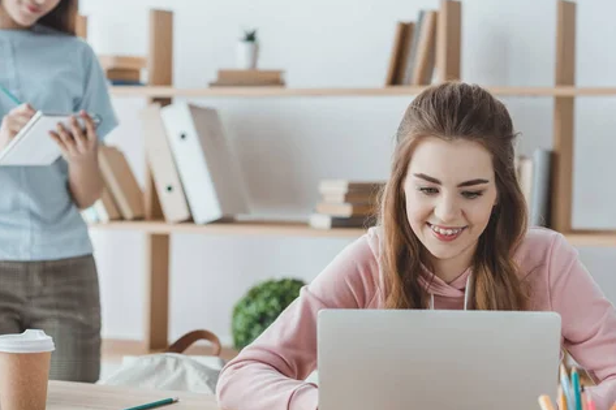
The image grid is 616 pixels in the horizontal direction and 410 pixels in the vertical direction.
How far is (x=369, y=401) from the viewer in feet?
4.26

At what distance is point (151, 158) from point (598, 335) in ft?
6.83

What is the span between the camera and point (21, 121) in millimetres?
2206

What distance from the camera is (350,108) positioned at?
11.6 feet

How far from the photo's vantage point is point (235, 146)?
3.63 meters

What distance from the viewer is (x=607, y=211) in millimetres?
3286

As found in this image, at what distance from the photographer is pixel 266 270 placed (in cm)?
364

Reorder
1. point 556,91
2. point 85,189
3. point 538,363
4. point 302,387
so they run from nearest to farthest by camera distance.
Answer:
1. point 538,363
2. point 302,387
3. point 85,189
4. point 556,91

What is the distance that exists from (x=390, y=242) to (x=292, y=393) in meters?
0.31

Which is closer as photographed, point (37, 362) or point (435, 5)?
point (37, 362)

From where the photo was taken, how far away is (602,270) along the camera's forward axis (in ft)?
10.8

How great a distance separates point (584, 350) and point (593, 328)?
4cm

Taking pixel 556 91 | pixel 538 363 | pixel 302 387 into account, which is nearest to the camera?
pixel 538 363

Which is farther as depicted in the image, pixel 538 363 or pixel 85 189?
pixel 85 189

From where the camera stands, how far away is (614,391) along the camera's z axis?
58.7 inches

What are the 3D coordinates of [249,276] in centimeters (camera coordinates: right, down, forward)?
(-20, 24, 366)

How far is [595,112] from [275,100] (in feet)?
3.38

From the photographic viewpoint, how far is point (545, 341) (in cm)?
127

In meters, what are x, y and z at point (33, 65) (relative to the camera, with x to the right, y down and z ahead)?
(-0.60, -0.31, 2.36)

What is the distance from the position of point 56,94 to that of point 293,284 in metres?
1.18

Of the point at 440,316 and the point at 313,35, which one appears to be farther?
the point at 313,35

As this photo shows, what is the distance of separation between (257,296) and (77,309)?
1060 millimetres

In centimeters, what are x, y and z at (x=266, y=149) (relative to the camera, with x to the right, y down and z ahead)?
(-14, -19, 361)
